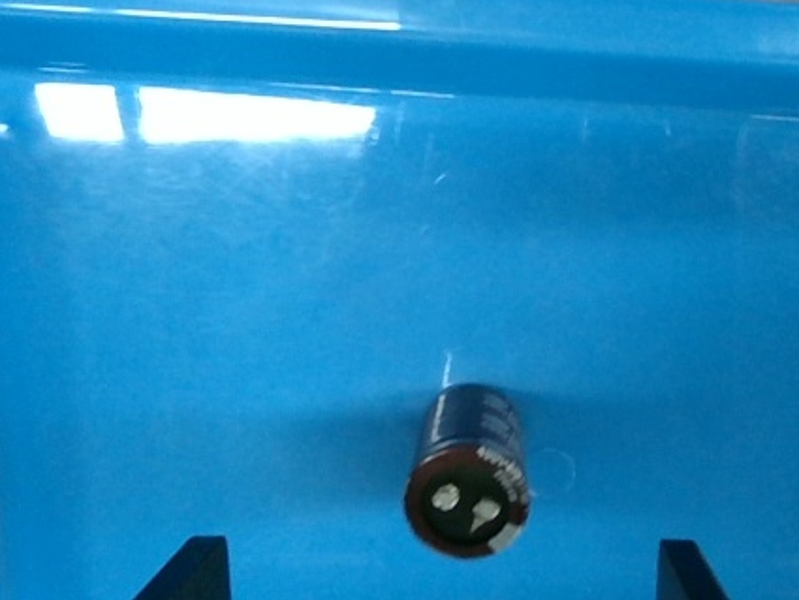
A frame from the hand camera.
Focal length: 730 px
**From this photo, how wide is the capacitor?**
It's about 0.027 meters across.

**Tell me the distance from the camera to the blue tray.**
The depth is 0.206 meters.

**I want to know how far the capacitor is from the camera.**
It's about 0.173 meters away.

